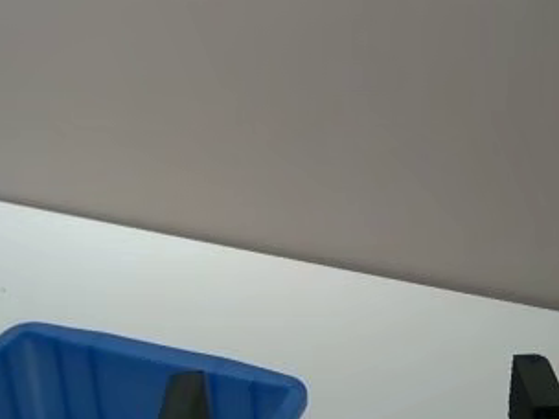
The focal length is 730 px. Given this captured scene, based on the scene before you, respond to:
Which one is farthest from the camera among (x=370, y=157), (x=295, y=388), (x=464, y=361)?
(x=370, y=157)

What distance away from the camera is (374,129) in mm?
600

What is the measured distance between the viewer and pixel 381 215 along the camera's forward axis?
0.62 meters

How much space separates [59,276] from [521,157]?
1.294 feet

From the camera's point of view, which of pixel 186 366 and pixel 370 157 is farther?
pixel 370 157

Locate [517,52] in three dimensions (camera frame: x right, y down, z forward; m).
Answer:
(0.181, -0.120, 0.534)

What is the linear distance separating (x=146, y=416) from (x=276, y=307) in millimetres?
181

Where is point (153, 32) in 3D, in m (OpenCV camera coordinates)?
(-0.111, -0.158, 0.652)

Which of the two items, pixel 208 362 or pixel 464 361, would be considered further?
pixel 464 361

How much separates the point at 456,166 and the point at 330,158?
0.11 metres

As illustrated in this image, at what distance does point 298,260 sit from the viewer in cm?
67.3

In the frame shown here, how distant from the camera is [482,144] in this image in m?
0.57

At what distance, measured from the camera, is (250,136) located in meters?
0.65

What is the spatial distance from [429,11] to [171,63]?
23.8 cm

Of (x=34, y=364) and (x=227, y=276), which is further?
(x=227, y=276)

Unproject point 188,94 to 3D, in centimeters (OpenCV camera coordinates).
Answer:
(-8.1, -10.4, 66.0)

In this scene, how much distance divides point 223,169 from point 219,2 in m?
0.15

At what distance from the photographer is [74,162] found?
29.11 inches

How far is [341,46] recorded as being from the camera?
588mm

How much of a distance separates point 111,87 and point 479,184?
35.1cm

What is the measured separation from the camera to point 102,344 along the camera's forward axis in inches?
15.86

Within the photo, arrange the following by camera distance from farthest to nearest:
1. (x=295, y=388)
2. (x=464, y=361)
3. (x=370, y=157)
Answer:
(x=370, y=157) > (x=464, y=361) > (x=295, y=388)

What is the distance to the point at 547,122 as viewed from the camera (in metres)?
0.54
